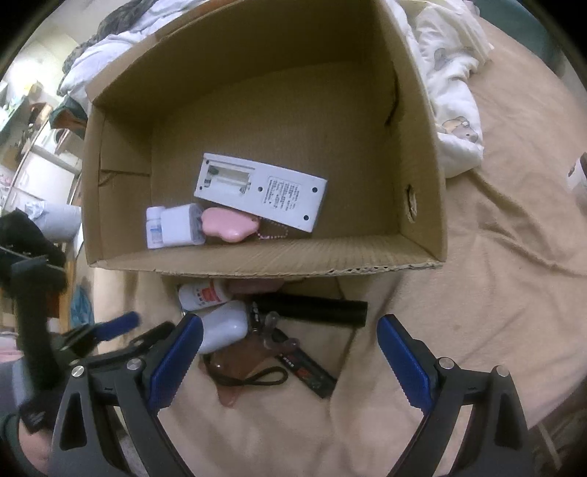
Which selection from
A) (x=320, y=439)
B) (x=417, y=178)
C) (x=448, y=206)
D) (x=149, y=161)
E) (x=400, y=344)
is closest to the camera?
(x=400, y=344)

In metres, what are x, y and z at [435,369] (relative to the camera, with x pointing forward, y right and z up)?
(0.062, 0.053, -0.042)

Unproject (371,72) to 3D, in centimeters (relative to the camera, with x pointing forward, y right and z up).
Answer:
(14.6, 7.3, 16.7)

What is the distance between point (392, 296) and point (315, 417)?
117 mm

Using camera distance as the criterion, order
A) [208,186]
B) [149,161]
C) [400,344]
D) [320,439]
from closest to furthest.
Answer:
[400,344] → [320,439] → [208,186] → [149,161]

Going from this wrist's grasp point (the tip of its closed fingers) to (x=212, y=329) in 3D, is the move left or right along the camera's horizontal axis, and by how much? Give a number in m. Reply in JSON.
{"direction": "left", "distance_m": 0.066}

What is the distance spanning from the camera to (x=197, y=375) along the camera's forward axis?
18.3 centimetres

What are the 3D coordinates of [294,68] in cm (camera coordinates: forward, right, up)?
(16.6, 0.2, 18.2)

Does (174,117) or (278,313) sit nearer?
(278,313)

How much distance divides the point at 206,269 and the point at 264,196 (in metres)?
0.086

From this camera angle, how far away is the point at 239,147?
0.643ft

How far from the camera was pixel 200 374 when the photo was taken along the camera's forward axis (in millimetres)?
182

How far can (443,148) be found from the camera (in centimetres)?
13.3

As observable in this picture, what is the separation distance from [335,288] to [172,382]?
135mm

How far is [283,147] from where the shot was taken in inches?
7.27

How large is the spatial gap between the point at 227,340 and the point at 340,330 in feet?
0.292

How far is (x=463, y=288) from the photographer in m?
0.143

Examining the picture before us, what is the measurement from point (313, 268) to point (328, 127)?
5.38 inches

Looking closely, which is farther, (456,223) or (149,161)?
(149,161)

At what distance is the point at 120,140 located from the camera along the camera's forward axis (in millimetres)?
178

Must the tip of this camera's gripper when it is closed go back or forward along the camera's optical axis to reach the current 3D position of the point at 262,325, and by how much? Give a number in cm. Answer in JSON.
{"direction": "forward", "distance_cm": 4.3}

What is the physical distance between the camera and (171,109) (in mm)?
205

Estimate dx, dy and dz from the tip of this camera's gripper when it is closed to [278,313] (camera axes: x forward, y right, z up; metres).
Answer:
(0.049, -0.012, -0.011)

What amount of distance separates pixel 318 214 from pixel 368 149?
71 mm

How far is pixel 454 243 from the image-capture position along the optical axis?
0.506 feet

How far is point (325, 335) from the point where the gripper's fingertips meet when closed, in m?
0.053
